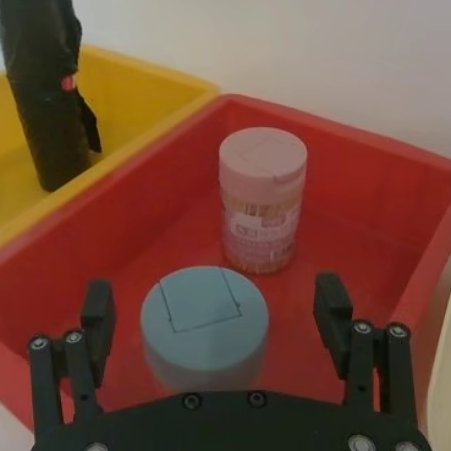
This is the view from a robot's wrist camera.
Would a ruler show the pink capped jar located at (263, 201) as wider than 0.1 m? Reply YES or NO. NO.
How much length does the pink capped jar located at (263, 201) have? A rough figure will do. 0.09 m end to end.
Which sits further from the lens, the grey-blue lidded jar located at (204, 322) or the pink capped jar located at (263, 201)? The pink capped jar is farther.
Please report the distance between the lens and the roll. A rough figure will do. It's 0.31 m away.
